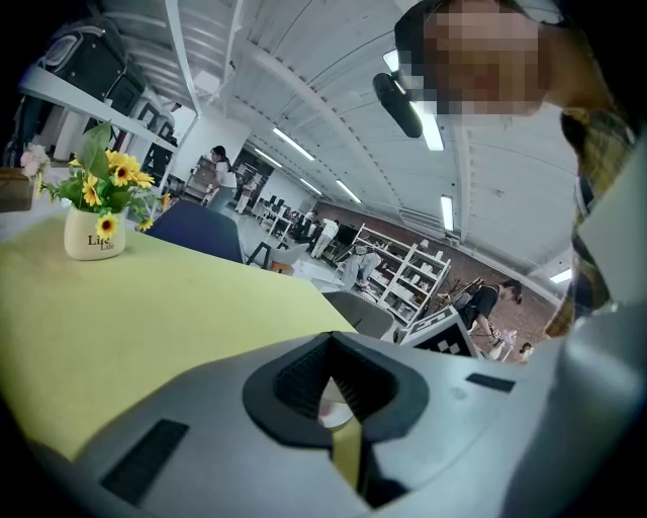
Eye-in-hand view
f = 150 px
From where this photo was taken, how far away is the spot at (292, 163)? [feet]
It's 14.9 feet away.
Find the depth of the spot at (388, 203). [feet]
Approximately 13.8 feet.
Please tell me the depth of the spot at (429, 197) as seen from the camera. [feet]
It's about 9.5 feet away.
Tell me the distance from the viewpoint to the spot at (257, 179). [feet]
Roughly 15.2 feet from the viewpoint.
